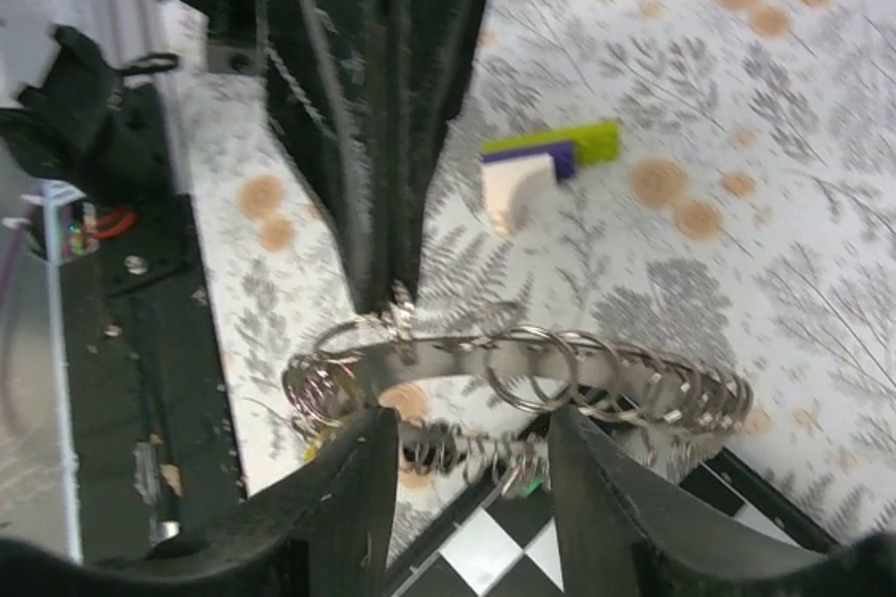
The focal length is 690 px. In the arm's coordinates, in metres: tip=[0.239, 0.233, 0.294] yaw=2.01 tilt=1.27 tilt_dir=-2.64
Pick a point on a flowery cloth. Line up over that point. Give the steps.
Flowery cloth: pixel (855, 231)
Going straight down, the gripper lands at: (569, 546)
Gap right in the image ≈ 0.194 m
Gap up in the image ≈ 0.193 m
Image right, in the arm's axes = (cos(yaw), sin(yaw)) = (cos(2.01), sin(2.01)) = (-0.425, 0.905)
Image up, in the arm's axes = (-sin(yaw), cos(yaw)) = (-0.905, -0.425)
Move = gap right × image right + gap up × image up = 0.194 × (-0.425, 0.905) + 0.193 × (-0.905, -0.425) = (-0.257, 0.094) m
Target = tip + move = (0.239, 0.233) + (-0.257, 0.094) = (-0.018, 0.327) m
Length of the move = √((-0.257)² + 0.094²) = 0.274 m
Already lined up (within 0.02 m)? 0.274 ≥ 0.02, so no
